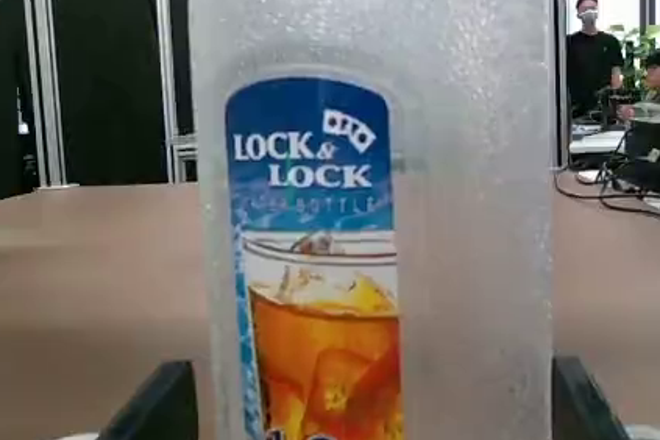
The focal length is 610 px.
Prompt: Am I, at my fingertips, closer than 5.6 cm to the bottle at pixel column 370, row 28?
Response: No.

